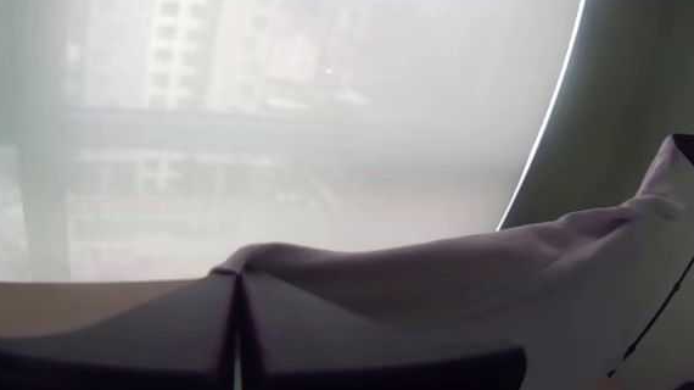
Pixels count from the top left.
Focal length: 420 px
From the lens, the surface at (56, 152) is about 58 cm away.
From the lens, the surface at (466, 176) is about 116 cm away.
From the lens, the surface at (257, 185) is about 84 cm away.
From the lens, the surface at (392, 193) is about 104 cm away.
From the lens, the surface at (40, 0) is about 45 cm away.
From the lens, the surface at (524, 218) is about 142 cm away.
